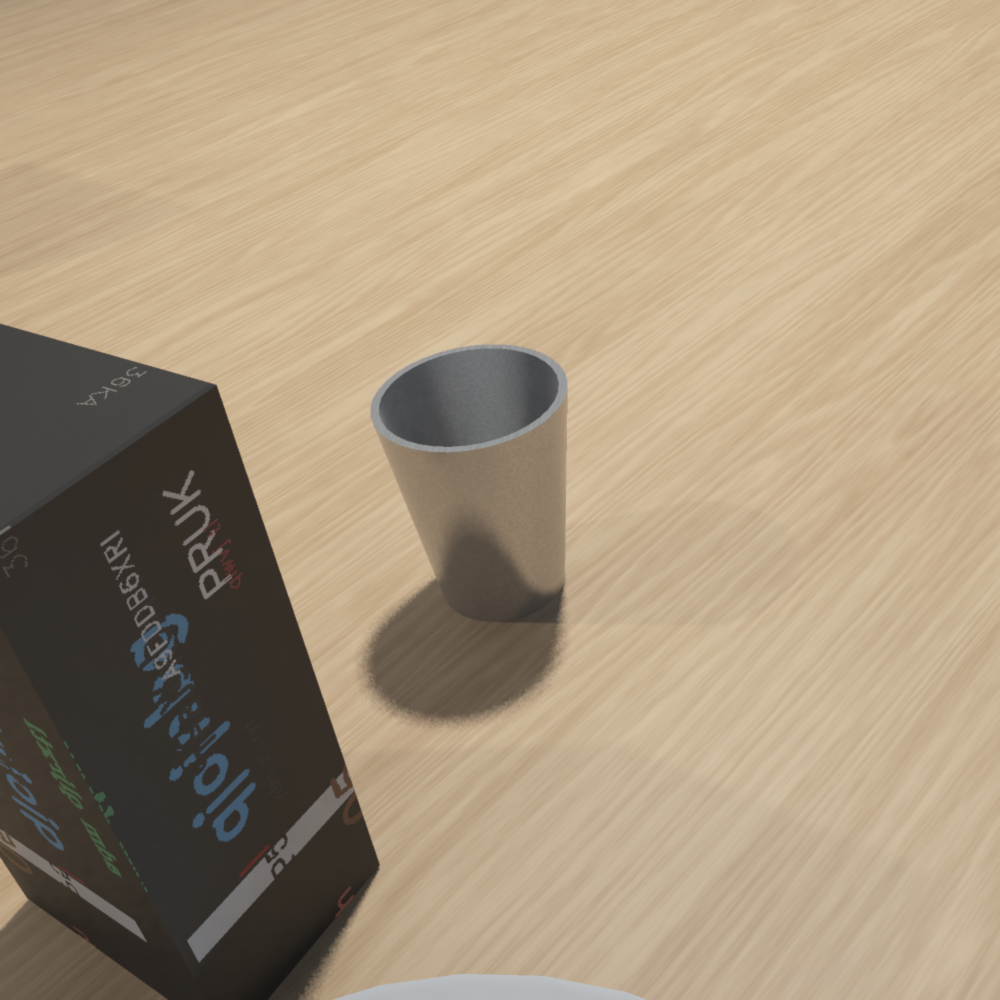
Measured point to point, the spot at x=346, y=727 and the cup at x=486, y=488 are 10 centimetres apart.
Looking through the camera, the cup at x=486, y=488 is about 38 centimetres away.
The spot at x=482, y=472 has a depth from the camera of 38 centimetres.
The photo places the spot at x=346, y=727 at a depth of 40 centimetres.
